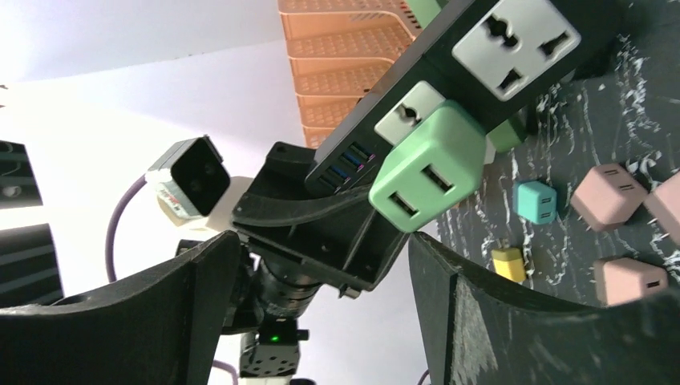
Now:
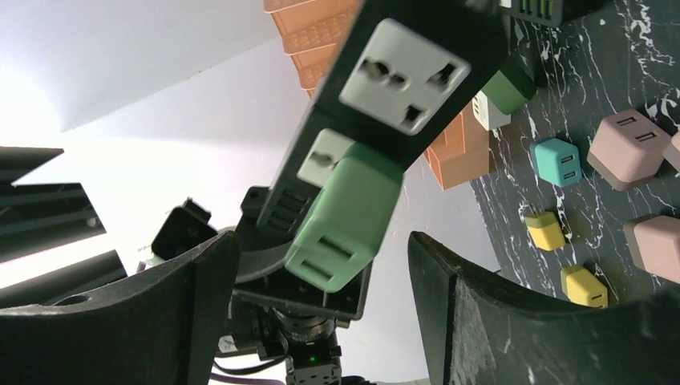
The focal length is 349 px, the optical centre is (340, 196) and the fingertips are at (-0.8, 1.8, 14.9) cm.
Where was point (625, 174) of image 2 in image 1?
[605, 216]
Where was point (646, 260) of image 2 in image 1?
[610, 294]
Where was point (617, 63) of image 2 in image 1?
[608, 123]
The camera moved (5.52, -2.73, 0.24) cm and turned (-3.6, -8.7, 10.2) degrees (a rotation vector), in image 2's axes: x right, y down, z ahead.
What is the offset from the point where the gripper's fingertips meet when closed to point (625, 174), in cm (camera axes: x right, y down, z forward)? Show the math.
Same point in image 1: (605, 216)
Lens distortion: small
Without the rotation = (605, 216) rotated by (3.6, 8.7, -10.2) degrees = (698, 136)
Parallax in x = 698 - 625 = 73 px
Pixels from centre = 698 - 340 = 358 px
Depth = (focal length * move right - pixels from centre * move ahead) / parallax = (349 * 5.52 - 358 * 0.24) / 73 = (1926.48 - 85.92) / 73 = 1840.56 / 73 = 25.2 cm
Right of the camera ≈ 20.9 cm
Down from the camera ≈ -1.6 cm
From the fingertips = (right, down, depth) - fingertips = (20.9, -1.6, 25.2) - (-0.8, 1.8, 14.9) = (21.7, -3.4, 10.3) cm
Would the fingertips close on that exact spot? no
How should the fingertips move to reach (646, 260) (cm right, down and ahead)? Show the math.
Same point in image 1: (610, 294)
Lens distortion: small
Without the rotation = (610, 294) rotated by (3.6, 8.7, -10.2) degrees = (716, 223)
Parallax in x = 716 - 646 = 70 px
Pixels from centre = 716 - 340 = 376 px
Depth = (focal length * move right - pixels from centre * move ahead) / parallax = (349 * 5.52 - 376 * 0.24) / 70 = (1926.48 - 90.24) / 70 = 1836.24 / 70 = 26.2 cm
Right of the camera ≈ 23.3 cm
Down from the camera ≈ 4.9 cm
From the fingertips = (right, down, depth) - fingertips = (23.3, 4.9, 26.2) - (-0.8, 1.8, 14.9) = (24.1, 3.1, 11.3) cm
Would the fingertips close on that exact spot? no
